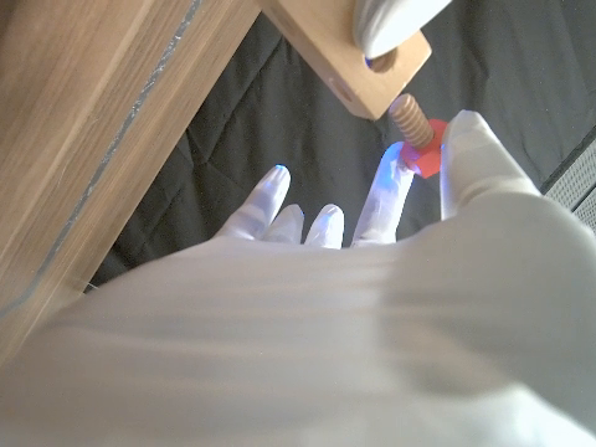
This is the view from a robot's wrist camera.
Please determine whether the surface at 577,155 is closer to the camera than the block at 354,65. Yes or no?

No

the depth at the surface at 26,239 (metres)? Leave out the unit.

0.299

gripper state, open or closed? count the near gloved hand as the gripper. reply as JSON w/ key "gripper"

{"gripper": "closed"}

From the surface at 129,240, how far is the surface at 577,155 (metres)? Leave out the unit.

1.173

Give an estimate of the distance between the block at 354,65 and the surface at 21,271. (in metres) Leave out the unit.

0.405

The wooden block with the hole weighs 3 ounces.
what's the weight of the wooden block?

3 ounces

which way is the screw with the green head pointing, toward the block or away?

The screw's head is red, not green, and its threaded end points toward the block.

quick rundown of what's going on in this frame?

A white-gloved hand is pinching a toy-like screw by its red head, with the threaded wooden end pointing toward a wooden block that has a hole in it. Another white-gloved finger is touching the block. There's black fabric behind them and a wooden surface with a grey line along the left.

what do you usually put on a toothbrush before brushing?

Toothpaste

